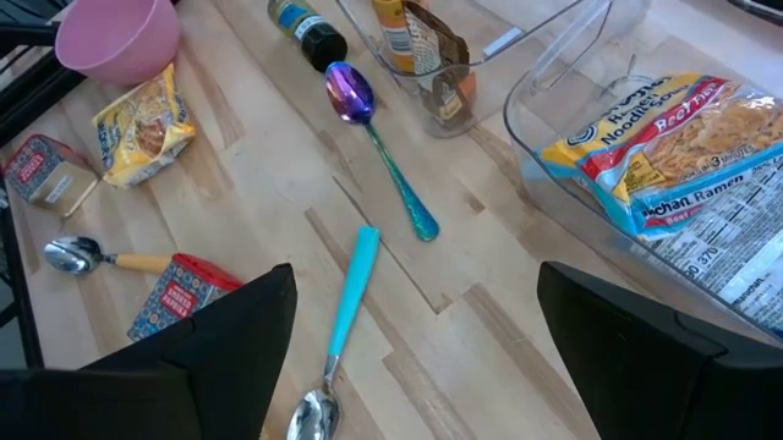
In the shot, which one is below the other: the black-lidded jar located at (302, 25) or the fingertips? The fingertips
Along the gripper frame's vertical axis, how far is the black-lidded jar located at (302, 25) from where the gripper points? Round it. Up: 10 centimetres
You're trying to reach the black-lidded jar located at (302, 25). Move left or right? Left
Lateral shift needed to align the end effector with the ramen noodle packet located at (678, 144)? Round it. Right: 17 centimetres
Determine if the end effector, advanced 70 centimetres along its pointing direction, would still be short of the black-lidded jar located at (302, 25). No
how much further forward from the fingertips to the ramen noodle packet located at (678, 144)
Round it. Roughly 15 centimetres
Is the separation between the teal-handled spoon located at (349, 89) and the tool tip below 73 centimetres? Yes
